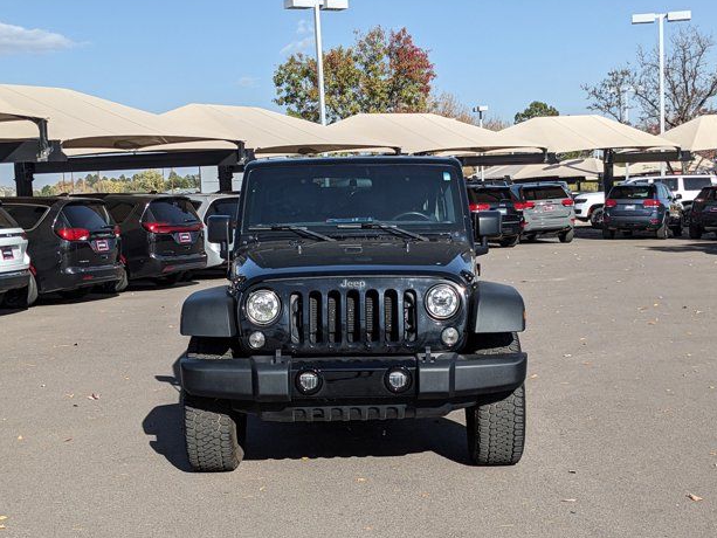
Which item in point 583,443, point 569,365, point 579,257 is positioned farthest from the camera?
point 579,257

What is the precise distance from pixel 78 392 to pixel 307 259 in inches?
144

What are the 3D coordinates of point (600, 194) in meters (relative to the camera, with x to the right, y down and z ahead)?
(9.57, -2.94, 45.53)

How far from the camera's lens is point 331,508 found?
581 cm

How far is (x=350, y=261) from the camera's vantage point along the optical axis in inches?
250

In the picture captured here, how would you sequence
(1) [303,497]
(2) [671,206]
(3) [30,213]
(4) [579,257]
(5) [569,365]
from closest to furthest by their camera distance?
(1) [303,497]
(5) [569,365]
(3) [30,213]
(4) [579,257]
(2) [671,206]

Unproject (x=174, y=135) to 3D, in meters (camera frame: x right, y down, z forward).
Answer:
(-4.11, -3.00, 25.75)

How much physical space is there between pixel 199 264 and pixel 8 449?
12.5 metres

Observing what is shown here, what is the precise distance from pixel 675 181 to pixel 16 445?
112 ft

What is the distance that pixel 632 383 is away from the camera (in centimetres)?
926

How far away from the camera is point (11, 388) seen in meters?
9.65

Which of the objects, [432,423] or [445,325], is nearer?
[445,325]

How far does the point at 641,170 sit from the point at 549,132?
23.7 metres

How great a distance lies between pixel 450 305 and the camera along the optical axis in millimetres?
6186

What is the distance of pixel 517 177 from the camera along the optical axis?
193 ft

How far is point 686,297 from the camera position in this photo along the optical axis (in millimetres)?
15915

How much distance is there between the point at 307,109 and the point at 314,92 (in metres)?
1.15

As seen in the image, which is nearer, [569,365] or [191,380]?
[191,380]

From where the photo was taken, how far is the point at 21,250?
1526 centimetres

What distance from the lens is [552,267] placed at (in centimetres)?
2267

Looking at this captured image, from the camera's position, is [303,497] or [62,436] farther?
[62,436]

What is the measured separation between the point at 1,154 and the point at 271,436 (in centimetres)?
1707

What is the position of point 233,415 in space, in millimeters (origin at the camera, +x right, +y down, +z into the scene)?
(-706, 828, 6491)
